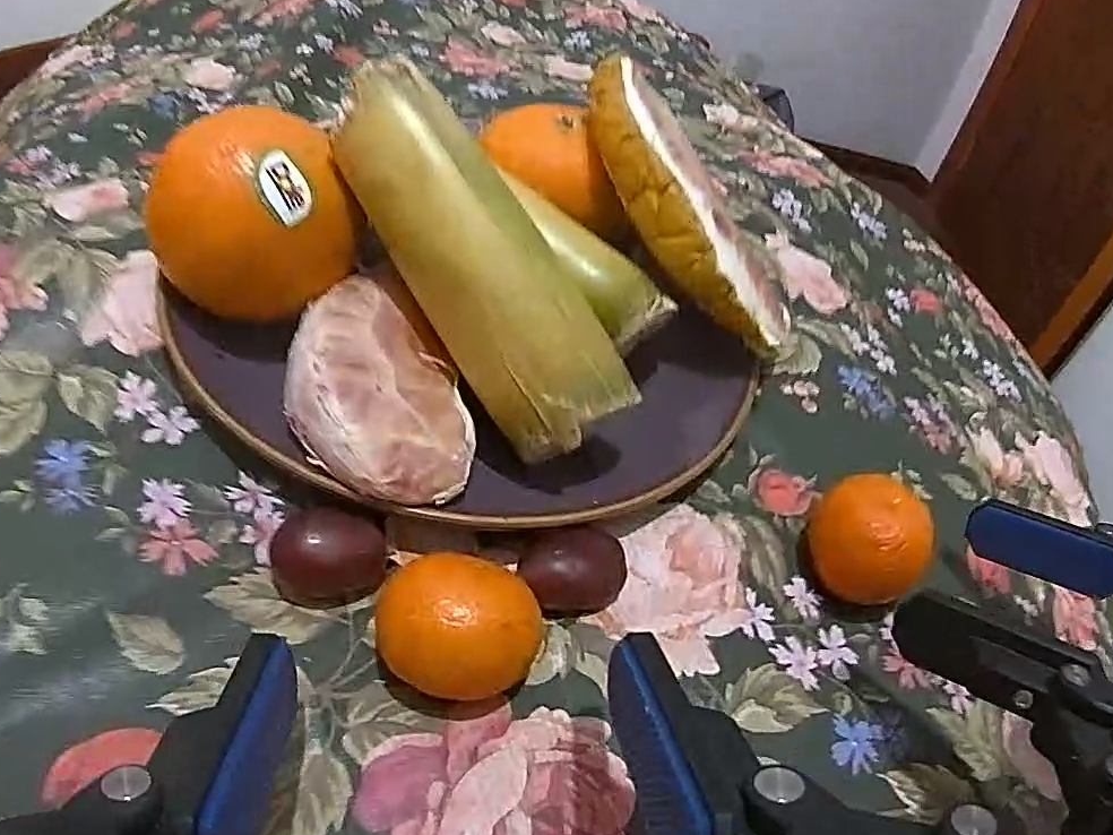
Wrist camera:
Going left to right through the image, is the large orange at (249, 211) the first of the peeled citrus segment at (670, 195) and the large orange at (249, 211) you would count? -> Yes.
To grab the small orange at (456, 623) from the side while staying clear of the peeled citrus segment at (670, 195), approach from its right or left side, camera's view? -> Left.
If a reach ended at the small orange at (456, 623) instead of the large orange at (249, 211), which way must the arm go to fix it, left or right? -> Left.
